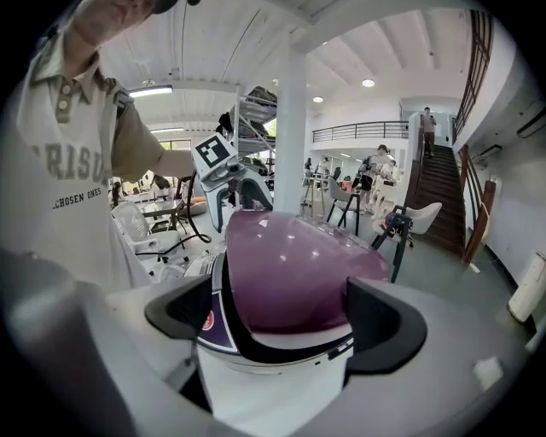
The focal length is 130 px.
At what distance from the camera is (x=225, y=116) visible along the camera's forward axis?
1226mm

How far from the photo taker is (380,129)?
13.322 ft

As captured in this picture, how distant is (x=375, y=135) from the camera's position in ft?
14.104

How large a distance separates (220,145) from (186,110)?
170.46 inches

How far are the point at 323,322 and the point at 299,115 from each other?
1554mm

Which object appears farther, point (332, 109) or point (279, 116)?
point (332, 109)

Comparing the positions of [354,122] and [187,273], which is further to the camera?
[354,122]

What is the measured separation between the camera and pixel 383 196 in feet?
7.064

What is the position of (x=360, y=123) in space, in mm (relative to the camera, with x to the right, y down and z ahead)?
(3895, -4238, 4569)

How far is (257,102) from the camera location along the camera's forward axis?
3.710 ft

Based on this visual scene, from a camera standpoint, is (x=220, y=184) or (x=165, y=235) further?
(x=165, y=235)

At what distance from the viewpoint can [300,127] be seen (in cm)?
119.1

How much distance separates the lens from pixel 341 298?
0.077 metres

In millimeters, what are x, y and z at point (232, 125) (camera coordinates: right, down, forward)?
(-507, -1031, 1274)

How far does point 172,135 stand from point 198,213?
389.2cm

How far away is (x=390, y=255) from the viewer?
1.264 meters

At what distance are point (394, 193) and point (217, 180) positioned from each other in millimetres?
2957

